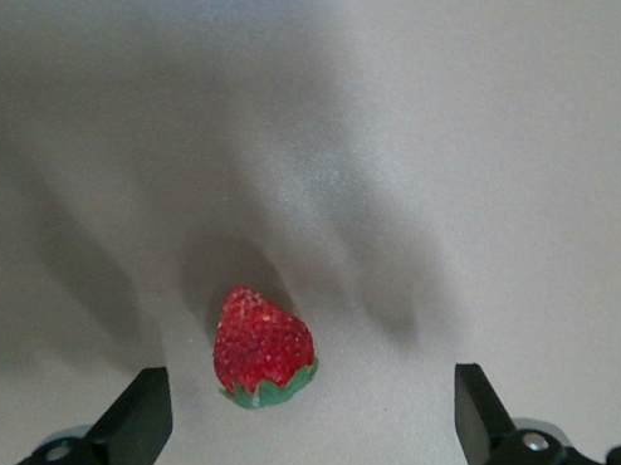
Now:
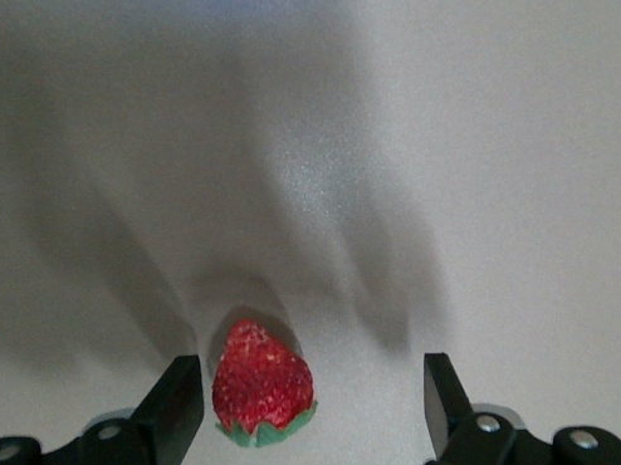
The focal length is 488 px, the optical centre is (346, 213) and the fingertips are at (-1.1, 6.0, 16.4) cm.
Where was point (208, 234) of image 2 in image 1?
[192, 209]
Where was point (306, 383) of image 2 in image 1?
[305, 341]
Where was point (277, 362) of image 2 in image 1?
[273, 322]
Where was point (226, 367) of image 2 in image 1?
[224, 332]
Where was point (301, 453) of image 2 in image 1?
[311, 415]
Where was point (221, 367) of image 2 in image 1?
[219, 333]
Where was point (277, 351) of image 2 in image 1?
[272, 312]
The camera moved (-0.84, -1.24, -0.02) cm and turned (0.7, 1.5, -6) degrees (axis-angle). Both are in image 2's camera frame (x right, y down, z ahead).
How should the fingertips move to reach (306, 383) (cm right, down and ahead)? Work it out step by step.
In image 1: (305, 341)
Lens distortion: small
With the camera's turn undone = (305, 341) rotated by (-0.7, -1.5, 6) degrees = (278, 342)
Disparity in y = 342 - 383 = -41 px
Pixels from centre = 342 - 213 = 129 px
Depth = (focal length * move down - pixels from centre * move ahead) / disparity = (488 * (-1.24) - 129 * (-0.02)) / (-41) = (-605.12 - (-2.58)) / (-41) = -602.54 / (-41) = 14.7 cm
Right of the camera = (x - centre x) * depth / focal length = (306 - 346) * 14.7 / 488 = -1.2 cm
Down from the camera = (y - centre y) * depth / focal length = (383 - 213) * 14.7 / 488 = 5.1 cm
From the fingertips = (right, down, depth) - fingertips = (-1.2, 5.1, 14.7) - (-1.1, 6.0, 16.4) = (-0.1, -0.9, -1.7) cm
Between the fingers? maybe
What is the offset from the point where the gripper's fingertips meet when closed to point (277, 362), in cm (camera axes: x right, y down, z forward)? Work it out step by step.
In image 1: (273, 322)
Lens distortion: small
With the camera's turn undone = (273, 322) rotated by (-0.7, -1.5, 6) degrees = (248, 320)
Disparity in y = 320 - 362 = -42 px
Pixels from centre = 320 - 213 = 107 px
Depth = (focal length * move down - pixels from centre * move ahead) / disparity = (488 * (-1.24) - 107 * (-0.02)) / (-42) = (-605.12 - (-2.14)) / (-42) = -602.98 / (-42) = 14.4 cm
Right of the camera = (x - centre x) * depth / focal length = (277 - 346) * 14.4 / 488 = -2.0 cm
Down from the camera = (y - centre y) * depth / focal length = (362 - 213) * 14.4 / 488 = 4.4 cm
From the fingertips = (right, down, depth) - fingertips = (-2.0, 4.4, 14.4) - (-1.1, 6.0, 16.4) = (-0.9, -1.6, -2.0) cm
Between the fingers? maybe
